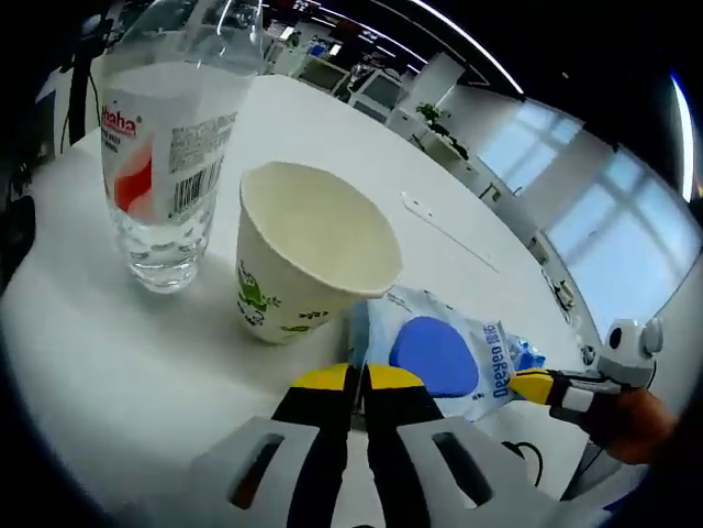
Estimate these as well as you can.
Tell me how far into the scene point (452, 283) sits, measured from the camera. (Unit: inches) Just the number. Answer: 11
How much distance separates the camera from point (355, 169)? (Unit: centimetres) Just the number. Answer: 34
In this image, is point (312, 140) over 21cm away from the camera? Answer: yes
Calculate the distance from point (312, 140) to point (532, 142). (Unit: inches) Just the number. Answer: 153
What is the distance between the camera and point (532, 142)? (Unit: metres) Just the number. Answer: 2.49
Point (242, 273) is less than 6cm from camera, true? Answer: no
